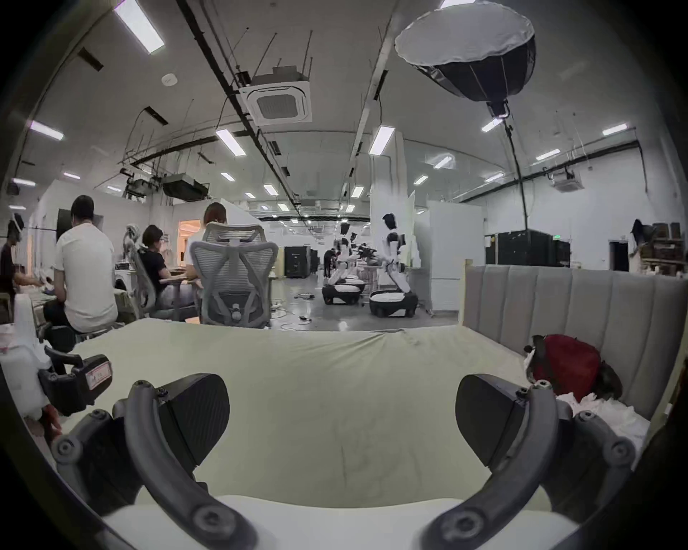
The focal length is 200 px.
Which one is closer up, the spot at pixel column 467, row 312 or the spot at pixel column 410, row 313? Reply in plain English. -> The spot at pixel column 467, row 312, by the look of it.
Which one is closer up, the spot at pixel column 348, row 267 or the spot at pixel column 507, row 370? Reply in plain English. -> The spot at pixel column 507, row 370, by the look of it.
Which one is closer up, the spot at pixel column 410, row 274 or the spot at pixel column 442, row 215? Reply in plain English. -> The spot at pixel column 442, row 215, by the look of it.
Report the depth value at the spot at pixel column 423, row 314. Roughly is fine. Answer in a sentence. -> I'd say 3.0 m.
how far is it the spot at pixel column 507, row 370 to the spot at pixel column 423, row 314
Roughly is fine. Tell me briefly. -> Just about 2.6 m.
